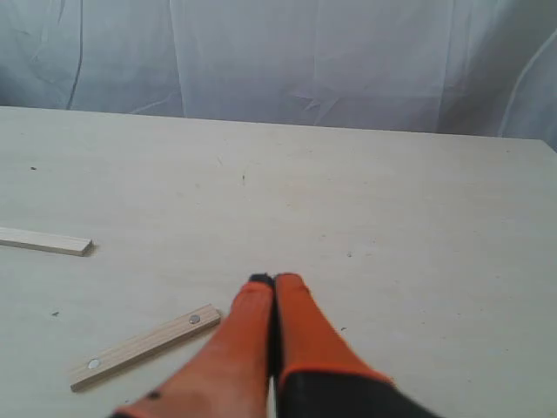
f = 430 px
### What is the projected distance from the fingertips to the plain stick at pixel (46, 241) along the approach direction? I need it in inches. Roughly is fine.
around 10 in

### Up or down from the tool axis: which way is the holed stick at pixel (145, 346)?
down

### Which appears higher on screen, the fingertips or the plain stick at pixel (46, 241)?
the plain stick at pixel (46, 241)

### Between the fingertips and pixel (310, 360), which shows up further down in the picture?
pixel (310, 360)

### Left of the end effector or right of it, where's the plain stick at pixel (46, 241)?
left

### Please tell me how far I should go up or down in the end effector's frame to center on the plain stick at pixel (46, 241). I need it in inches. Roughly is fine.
down by 5 in

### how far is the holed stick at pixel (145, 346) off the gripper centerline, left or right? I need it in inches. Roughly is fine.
left by 4 in

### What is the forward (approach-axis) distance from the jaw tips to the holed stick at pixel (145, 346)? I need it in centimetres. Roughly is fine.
around 16 cm

